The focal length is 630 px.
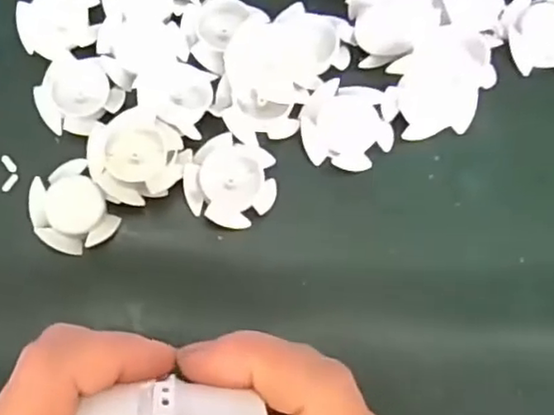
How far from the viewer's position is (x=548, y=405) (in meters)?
0.295

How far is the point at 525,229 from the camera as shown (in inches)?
12.32

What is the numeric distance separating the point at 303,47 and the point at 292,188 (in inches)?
2.61

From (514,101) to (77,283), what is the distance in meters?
0.221

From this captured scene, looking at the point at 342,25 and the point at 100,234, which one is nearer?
the point at 100,234

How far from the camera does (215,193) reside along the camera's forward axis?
290 millimetres

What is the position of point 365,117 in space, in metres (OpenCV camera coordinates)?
(0.038, -0.041, 0.304)

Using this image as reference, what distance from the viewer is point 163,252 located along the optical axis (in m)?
0.286

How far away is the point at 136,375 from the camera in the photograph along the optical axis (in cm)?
16.8

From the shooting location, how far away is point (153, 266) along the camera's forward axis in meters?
0.285

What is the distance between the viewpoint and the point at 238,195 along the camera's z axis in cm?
29.2

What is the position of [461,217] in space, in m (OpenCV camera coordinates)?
(0.079, 0.004, 0.310)

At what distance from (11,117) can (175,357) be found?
0.556ft

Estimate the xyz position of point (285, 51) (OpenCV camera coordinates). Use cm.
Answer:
(0.2, -7.3, 30.2)

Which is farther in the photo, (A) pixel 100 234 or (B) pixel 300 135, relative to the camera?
(B) pixel 300 135

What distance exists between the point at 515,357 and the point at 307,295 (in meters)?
0.089

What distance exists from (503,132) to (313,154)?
0.089m

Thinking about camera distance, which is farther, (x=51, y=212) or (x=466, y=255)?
(x=466, y=255)

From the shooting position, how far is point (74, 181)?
10.79 inches

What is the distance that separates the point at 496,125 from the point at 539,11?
0.056 m

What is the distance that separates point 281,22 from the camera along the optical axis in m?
0.304
